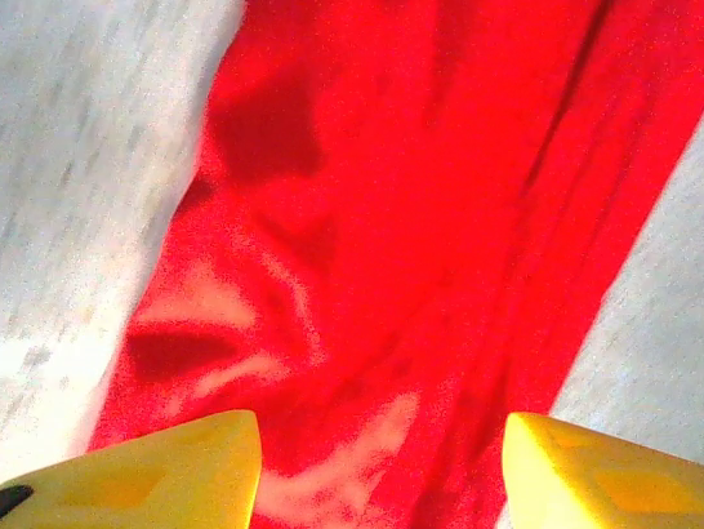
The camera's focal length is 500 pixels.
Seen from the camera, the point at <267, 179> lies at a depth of 156 millimetres.
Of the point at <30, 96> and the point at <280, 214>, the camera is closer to the point at <30, 96>.
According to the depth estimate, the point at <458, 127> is 186 millimetres from the camera.
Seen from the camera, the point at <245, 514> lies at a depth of 88 millimetres.
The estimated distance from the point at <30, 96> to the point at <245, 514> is 107 millimetres.
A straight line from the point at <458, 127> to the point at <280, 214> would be 76 millimetres long.
